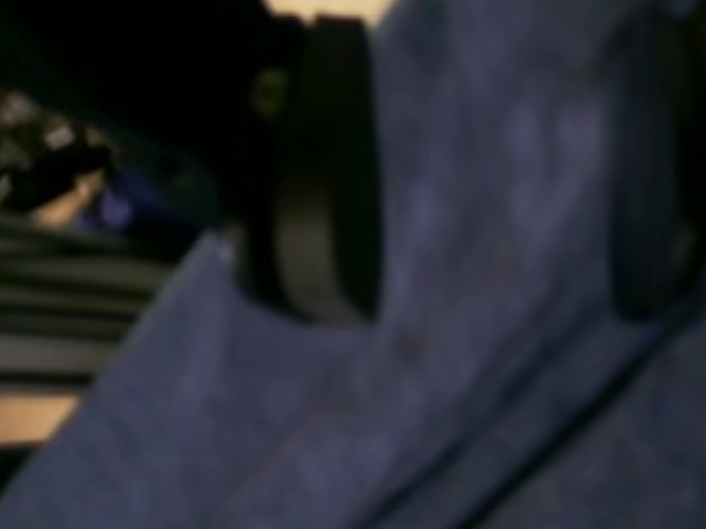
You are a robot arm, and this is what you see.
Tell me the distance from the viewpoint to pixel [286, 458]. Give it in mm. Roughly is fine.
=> 188 mm
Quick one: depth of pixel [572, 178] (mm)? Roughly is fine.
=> 142 mm
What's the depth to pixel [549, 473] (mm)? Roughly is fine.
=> 140 mm
